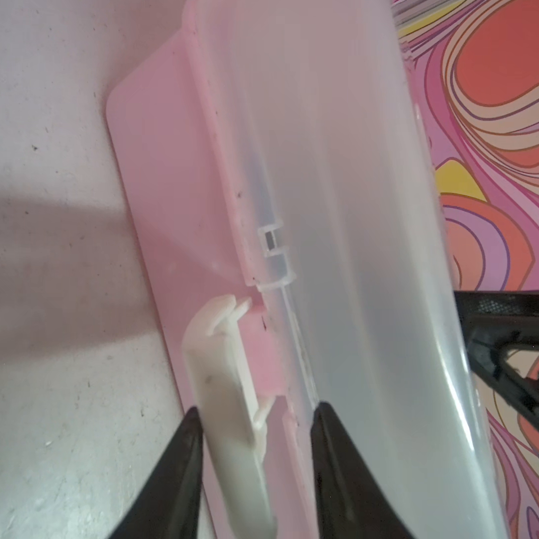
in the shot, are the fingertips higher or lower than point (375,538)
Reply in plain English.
In the shot, the fingertips appear higher than point (375,538).
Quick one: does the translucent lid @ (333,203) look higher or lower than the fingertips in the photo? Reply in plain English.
In the photo, the translucent lid @ (333,203) appears higher than the fingertips.
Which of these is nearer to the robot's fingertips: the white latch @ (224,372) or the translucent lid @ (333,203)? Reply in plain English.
The white latch is nearer.
